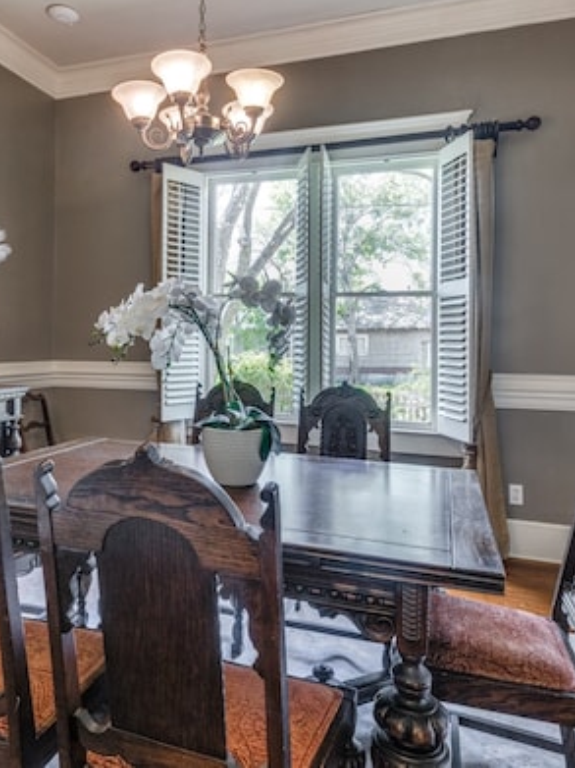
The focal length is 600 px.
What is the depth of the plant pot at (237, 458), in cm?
177.4
